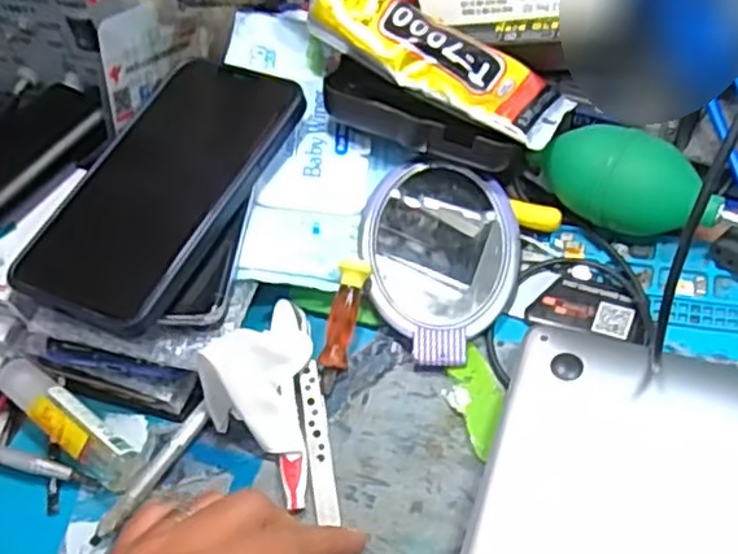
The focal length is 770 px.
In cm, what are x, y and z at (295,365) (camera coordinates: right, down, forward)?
(-3.4, 4.4, 37.2)

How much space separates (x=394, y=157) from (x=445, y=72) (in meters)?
0.05

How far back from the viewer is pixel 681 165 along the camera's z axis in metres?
0.37

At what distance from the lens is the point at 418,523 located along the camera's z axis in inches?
12.91

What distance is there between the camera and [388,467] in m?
0.35

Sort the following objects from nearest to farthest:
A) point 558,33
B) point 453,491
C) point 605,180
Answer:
point 453,491
point 605,180
point 558,33

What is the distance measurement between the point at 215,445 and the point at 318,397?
5.3cm

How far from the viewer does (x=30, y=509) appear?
1.166 feet

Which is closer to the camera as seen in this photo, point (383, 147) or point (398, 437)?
point (398, 437)

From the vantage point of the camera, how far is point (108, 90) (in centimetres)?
42.7

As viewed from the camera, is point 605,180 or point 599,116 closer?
point 605,180

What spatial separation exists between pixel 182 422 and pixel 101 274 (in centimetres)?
10.0

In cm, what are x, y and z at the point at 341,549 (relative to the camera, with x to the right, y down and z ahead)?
(-1.0, 11.1, 30.4)

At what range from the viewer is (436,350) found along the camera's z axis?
1.200 feet

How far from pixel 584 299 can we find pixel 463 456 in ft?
0.34

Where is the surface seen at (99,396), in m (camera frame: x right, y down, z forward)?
(-0.131, 0.060, 0.388)

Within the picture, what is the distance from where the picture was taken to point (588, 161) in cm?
38.0

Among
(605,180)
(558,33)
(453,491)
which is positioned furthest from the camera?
(558,33)

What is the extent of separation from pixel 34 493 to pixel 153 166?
0.18 m

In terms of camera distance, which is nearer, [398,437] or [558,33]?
[398,437]

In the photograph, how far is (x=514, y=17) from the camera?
0.43 metres

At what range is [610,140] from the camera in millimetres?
377

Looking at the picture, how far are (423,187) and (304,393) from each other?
0.427 feet
